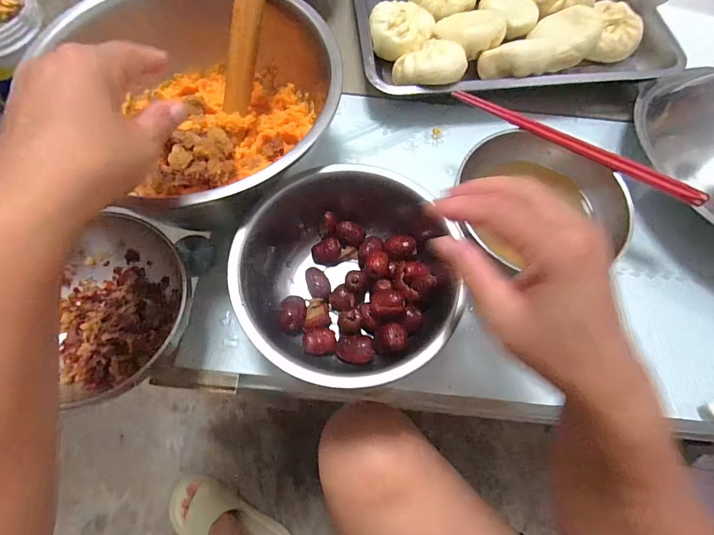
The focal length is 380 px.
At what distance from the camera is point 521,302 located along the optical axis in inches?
7.67

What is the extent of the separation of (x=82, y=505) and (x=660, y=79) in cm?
118.4

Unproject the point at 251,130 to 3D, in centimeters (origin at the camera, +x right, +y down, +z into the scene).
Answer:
(-11.5, -14.9, 41.1)

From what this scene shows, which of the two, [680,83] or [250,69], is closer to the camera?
[250,69]

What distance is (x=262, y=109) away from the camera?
44.1cm

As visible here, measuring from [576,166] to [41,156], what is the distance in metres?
0.408

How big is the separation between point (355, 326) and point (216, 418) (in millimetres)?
642

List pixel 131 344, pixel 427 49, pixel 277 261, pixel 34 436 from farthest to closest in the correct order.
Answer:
pixel 427 49 > pixel 277 261 > pixel 131 344 > pixel 34 436

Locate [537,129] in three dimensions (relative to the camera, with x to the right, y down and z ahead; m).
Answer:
(0.167, -0.127, 0.349)

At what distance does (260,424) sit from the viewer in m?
0.808

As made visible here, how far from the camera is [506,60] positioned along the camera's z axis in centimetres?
42.7

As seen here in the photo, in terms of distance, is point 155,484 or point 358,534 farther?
point 155,484

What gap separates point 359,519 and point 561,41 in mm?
553

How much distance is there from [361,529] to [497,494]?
1.768 ft

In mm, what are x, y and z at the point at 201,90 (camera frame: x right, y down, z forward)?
(-178, -202, 432)

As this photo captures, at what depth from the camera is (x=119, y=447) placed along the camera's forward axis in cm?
77.7

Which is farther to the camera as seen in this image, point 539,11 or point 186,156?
point 539,11

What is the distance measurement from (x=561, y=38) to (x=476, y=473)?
0.777 m

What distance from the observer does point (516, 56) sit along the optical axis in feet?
1.381

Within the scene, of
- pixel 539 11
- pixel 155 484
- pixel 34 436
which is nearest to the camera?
pixel 34 436

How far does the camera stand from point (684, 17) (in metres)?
0.562

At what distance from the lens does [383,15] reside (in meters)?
0.455

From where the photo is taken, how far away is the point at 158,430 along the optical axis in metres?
0.797
